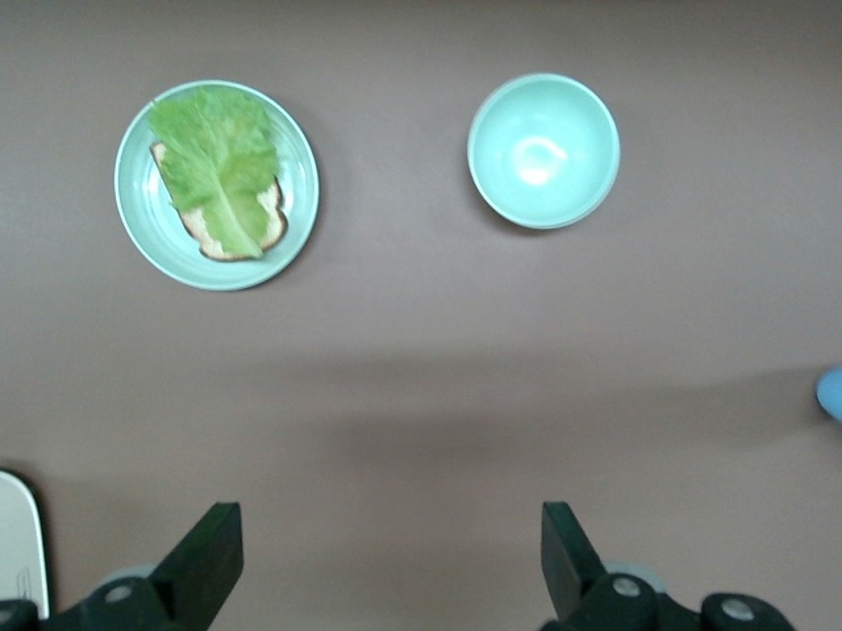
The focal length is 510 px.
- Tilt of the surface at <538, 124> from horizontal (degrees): 28°
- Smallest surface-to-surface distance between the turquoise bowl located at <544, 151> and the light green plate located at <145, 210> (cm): 14.8 cm
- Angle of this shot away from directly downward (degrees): 5°
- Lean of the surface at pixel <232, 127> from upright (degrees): 81°
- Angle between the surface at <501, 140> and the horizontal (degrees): 30°
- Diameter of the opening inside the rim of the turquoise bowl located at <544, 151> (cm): 12.7 cm
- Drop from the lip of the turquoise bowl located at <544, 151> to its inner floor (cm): 4.4 cm
